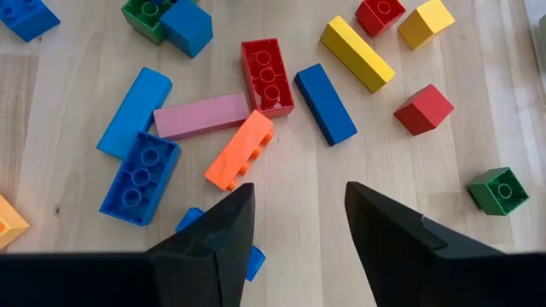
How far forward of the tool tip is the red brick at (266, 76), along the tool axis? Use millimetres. 148mm
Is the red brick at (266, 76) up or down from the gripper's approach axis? up
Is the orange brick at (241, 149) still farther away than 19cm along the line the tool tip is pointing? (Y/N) N
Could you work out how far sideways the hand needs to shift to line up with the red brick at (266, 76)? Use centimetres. 1.5cm left
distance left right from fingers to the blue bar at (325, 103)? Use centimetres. 3.6cm right
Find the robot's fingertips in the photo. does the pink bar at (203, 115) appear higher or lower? higher
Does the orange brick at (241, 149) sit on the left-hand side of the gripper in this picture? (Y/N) Y
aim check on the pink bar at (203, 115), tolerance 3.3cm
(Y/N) N
